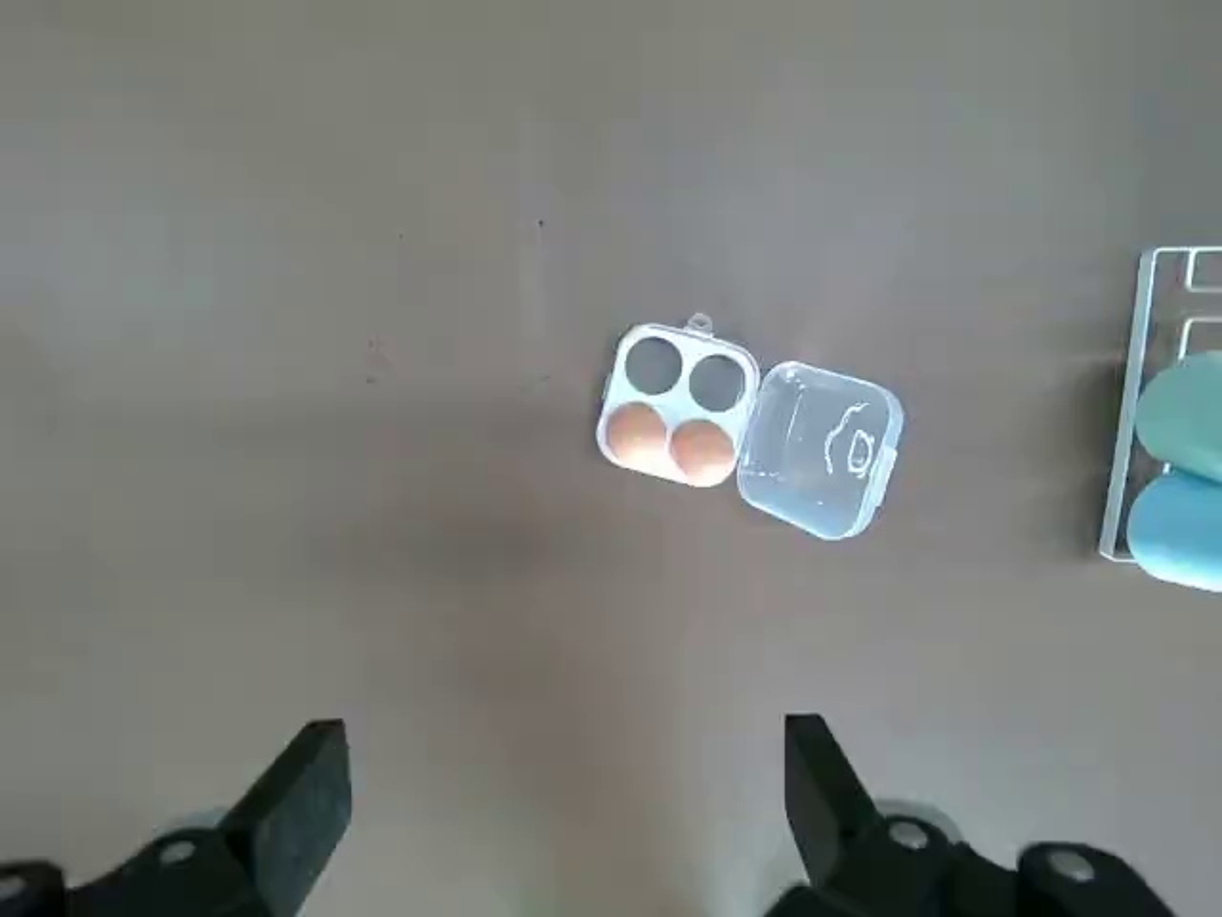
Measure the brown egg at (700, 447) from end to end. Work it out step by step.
Physical size ≈ 4.7 cm
Edge pixels: (683, 423), (722, 478)
Size in pixels = √((722 - 683)² + (478 - 423)²) = 67 px
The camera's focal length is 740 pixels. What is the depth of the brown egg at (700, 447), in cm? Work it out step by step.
Distance from the camera = focal length · physical size / size in pixels = 740 · 4.7 / 67 = 51.9 cm
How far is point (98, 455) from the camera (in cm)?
58.3
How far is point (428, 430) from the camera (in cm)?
56.7
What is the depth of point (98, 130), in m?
0.540
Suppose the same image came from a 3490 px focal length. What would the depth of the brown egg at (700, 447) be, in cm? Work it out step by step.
Distance from the camera = focal length · physical size / size in pixels = 3490 · 4.7 / 67 = 244.8 cm
